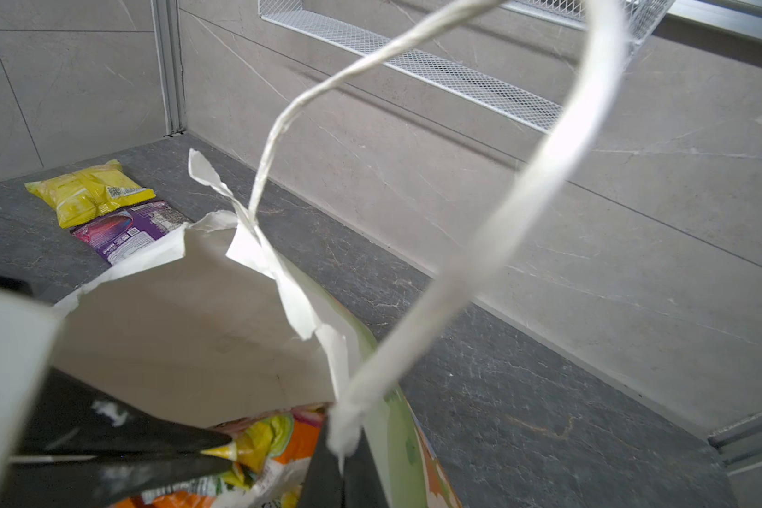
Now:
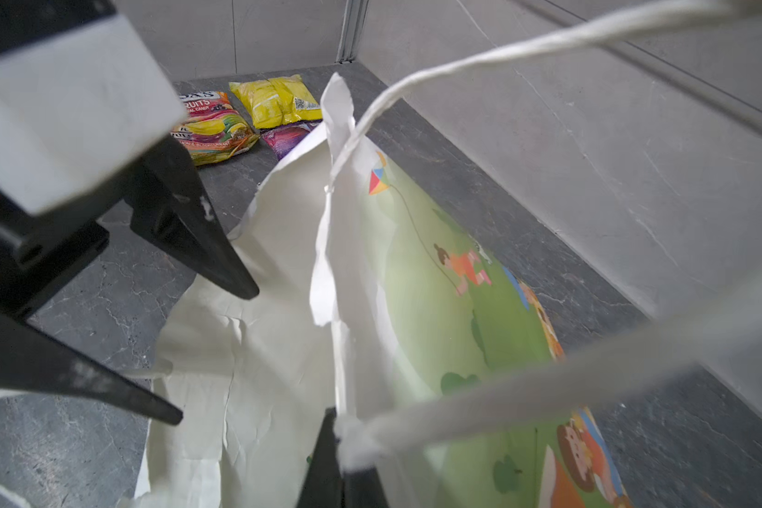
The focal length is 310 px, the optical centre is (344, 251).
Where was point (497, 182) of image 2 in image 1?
[334, 216]
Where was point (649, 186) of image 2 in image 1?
[430, 198]
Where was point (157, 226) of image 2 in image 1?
moved
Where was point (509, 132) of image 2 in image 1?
[330, 174]
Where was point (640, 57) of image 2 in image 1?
[392, 109]
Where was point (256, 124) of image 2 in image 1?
[63, 224]
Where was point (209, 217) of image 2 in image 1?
moved
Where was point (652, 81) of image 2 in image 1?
[405, 124]
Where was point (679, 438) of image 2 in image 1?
[492, 382]
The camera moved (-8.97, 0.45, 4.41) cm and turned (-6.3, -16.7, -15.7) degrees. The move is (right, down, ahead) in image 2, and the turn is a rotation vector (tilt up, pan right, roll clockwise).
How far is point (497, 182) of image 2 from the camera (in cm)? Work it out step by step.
In image 1: (334, 216)
Lens distortion: small
Without the rotation = (334, 216) rotated by (6.3, 16.7, 15.7) degrees = (441, 190)
Parallax in x = 441 - 497 = -56 px
Pixels from centre = 441 - 344 = 97 px
Depth = (focal length * move right - pixels from centre * move ahead) / parallax = (310 * (-8.97) - 97 * 4.41) / (-56) = (-2780.7 - 427.77) / (-56) = -3208.47 / (-56) = 57.3 cm
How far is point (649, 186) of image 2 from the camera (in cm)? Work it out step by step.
In image 1: (430, 198)
Lens distortion: small
Without the rotation = (430, 198) rotated by (6.3, 16.7, 15.7) degrees = (561, 195)
Parallax in x = 561 - 649 = -88 px
Pixels from centre = 561 - 344 = 217 px
Depth = (focal length * move right - pixels from centre * move ahead) / parallax = (310 * (-8.97) - 217 * 4.41) / (-88) = (-2780.7 - 956.97) / (-88) = -3737.67 / (-88) = 42.5 cm
